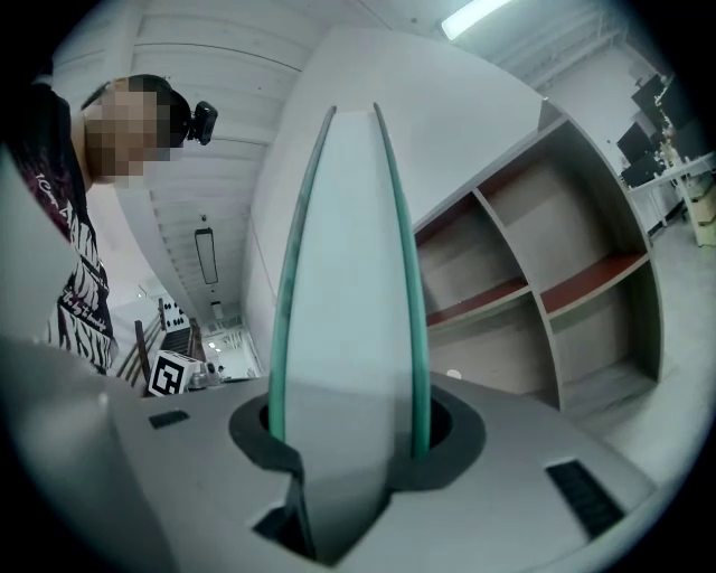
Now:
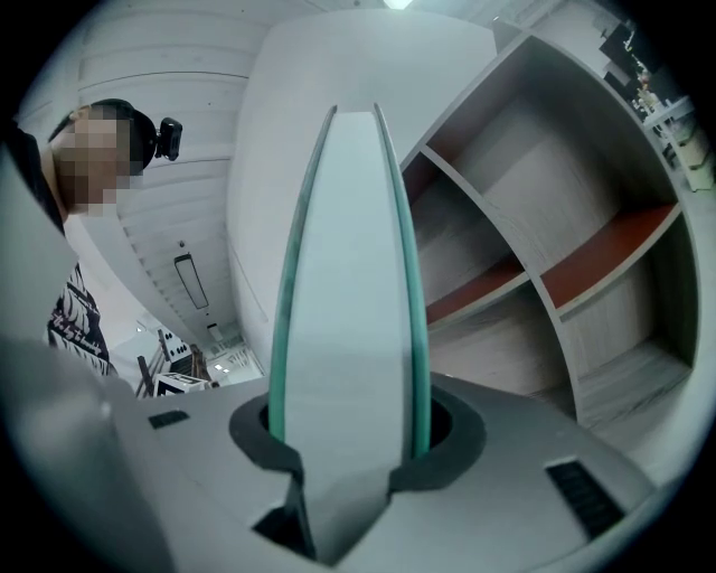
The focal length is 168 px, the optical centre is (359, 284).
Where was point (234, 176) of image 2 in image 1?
[270, 162]
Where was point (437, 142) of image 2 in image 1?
[483, 185]
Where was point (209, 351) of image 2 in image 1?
[206, 328]
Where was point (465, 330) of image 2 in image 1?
[476, 331]
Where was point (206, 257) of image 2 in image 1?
[224, 235]
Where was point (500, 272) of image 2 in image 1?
[510, 286]
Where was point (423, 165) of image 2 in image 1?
[468, 199]
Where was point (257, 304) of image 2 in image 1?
[270, 289]
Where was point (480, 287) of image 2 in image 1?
[495, 294]
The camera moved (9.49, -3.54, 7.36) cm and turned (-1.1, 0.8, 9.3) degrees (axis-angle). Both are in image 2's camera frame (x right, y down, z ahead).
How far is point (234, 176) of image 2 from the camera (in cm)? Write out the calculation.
Match in image 1: (270, 162)
Lens distortion: too large to triangulate
Estimated depth ≈ 103.8 cm
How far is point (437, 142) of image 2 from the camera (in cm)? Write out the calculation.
Match in image 1: (483, 185)
Lens distortion: too large to triangulate
Estimated depth ≈ 18.6 cm
